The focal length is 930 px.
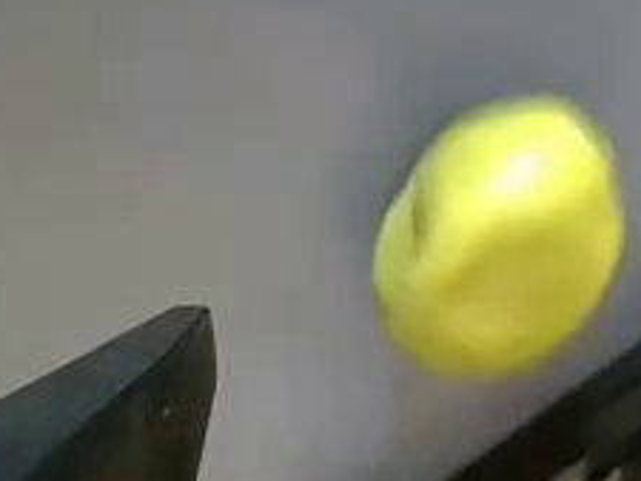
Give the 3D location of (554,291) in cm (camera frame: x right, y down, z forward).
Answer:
(4.6, 1.0, 17.9)

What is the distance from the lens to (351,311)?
22.4 centimetres

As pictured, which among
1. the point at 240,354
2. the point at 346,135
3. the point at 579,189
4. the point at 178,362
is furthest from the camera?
the point at 240,354

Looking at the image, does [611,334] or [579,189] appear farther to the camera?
[611,334]

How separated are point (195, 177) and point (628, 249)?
0.11m

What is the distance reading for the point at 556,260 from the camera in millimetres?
174

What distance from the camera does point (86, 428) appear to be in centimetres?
8.1

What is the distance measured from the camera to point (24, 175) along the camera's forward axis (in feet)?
0.64

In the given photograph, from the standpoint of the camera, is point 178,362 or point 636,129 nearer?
point 178,362

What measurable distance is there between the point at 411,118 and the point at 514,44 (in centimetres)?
2.7

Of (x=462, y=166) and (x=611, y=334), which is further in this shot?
(x=611, y=334)

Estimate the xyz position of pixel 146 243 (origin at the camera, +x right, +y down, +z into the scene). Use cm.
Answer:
(-3.6, 0.0, 20.7)

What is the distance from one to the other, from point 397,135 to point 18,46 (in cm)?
7.6

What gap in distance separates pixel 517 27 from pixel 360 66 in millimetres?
34

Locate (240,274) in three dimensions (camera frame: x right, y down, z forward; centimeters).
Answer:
(-1.7, 0.7, 21.5)

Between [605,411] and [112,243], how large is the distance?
0.13 m

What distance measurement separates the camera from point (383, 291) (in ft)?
0.62

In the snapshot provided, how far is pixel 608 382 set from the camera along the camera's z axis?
24.1cm

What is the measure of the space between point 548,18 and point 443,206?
5.0 centimetres

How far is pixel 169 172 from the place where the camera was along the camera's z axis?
7.82 inches

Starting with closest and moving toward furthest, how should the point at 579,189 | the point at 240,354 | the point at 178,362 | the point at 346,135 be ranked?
1. the point at 178,362
2. the point at 579,189
3. the point at 346,135
4. the point at 240,354

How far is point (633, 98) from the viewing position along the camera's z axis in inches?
7.88

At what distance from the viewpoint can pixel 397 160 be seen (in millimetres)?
203
